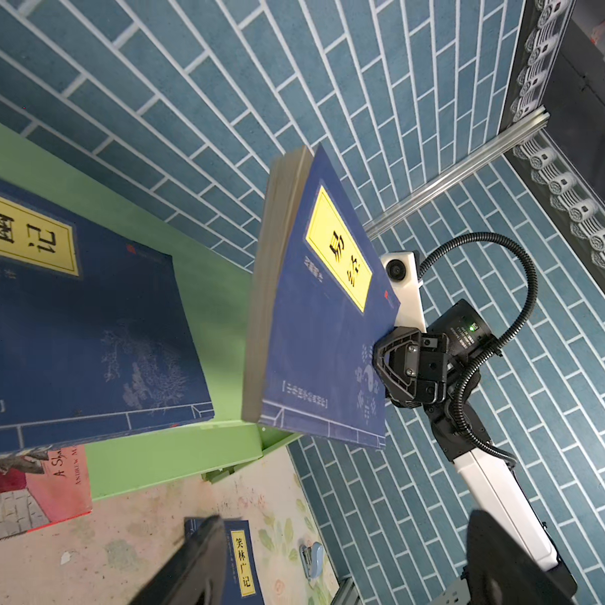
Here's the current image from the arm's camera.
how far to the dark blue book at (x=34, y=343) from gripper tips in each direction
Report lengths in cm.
left by 14.5 / up by 1.2 / forward by 8.1
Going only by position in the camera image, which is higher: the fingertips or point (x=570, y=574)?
the fingertips
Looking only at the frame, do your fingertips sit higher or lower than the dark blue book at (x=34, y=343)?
lower
